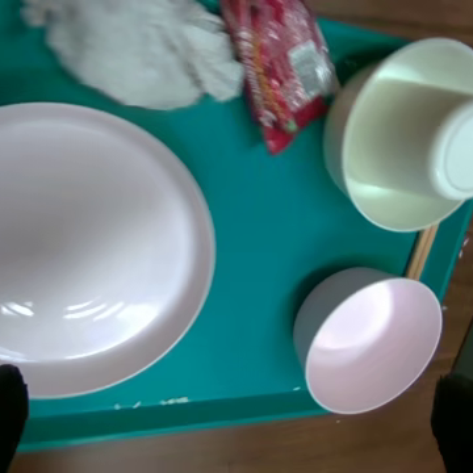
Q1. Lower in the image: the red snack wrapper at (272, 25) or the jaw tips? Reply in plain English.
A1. In the image, the jaw tips appear lower than the red snack wrapper at (272, 25).

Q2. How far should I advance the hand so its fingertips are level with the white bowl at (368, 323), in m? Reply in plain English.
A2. For the fingertips to be even with the white bowl at (368, 323), the arm must advance 0.231 m.

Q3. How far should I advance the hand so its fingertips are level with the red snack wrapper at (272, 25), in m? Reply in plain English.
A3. For the fingertips to be even with the red snack wrapper at (272, 25), the arm must advance 0.196 m.

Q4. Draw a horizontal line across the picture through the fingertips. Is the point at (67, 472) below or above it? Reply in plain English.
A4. In the picture, the point at (67, 472) is below the fingertips.

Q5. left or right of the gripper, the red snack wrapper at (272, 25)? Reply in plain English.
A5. The red snack wrapper at (272, 25) lies to the gripper's right.

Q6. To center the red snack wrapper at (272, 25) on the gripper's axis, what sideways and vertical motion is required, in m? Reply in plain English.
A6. In the gripper frame, pointing the fingers straight at the red snack wrapper at (272, 25) calls for a shift of 0.023 m right and 0.074 m up.

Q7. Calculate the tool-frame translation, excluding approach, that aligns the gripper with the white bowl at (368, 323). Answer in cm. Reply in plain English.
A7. The in-plane displacement from the gripper axis to the white bowl at (368, 323) amounts to 12.0 cm right and 16.0 cm down.

